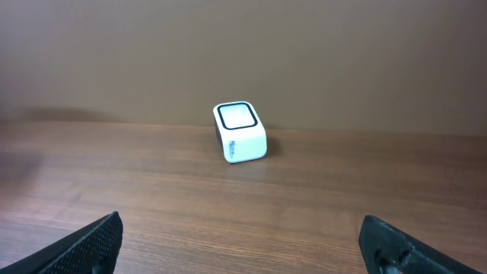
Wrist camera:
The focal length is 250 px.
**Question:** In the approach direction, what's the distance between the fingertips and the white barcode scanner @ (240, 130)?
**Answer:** 375 millimetres

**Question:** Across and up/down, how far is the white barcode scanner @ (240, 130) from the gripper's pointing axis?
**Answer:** left: 3 millimetres; down: 120 millimetres

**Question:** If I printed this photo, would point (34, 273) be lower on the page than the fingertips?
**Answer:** yes

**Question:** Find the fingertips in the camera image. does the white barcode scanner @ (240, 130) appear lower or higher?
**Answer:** higher

